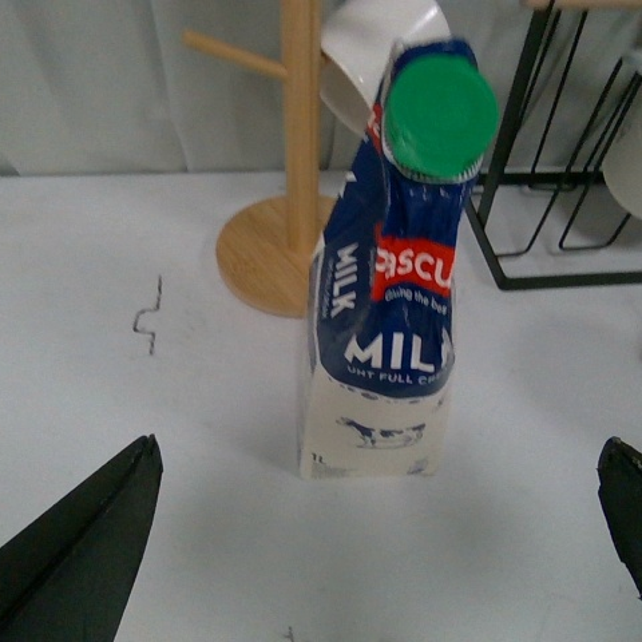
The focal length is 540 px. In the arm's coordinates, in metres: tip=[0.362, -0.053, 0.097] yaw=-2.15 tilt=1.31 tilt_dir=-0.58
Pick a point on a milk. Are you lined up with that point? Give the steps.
Milk: at (400, 268)
Going straight down, the gripper lands: below the picture
Error right in the picture ≈ 0.015 m
Error up in the picture ≈ 0.070 m
Picture right, in the arm's axes = (cos(yaw), sin(yaw)) = (cos(-2.15), sin(-2.15)) = (-0.547, -0.837)
Picture up, in the arm's axes = (-sin(yaw), cos(yaw)) = (0.837, -0.547)
Move = error right * picture right + error up * picture up = 0.015 * (-0.547, -0.837) + 0.070 * (0.837, -0.547) = (0.050, -0.051) m
New position = tip + move = (0.362, -0.053) + (0.050, -0.051) = (0.412, -0.104) m
Distance to move = sqrt(0.050^2 + (-0.051)^2) = 0.071 m
Lined up (within 0.02 m)? 0.071 >= 0.02, so no
